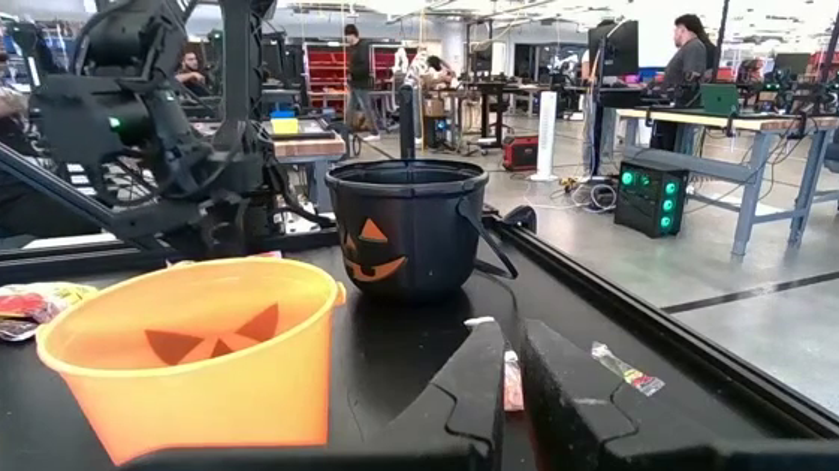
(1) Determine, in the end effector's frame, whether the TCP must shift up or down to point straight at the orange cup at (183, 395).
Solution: down
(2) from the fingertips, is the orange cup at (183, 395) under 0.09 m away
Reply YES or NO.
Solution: NO
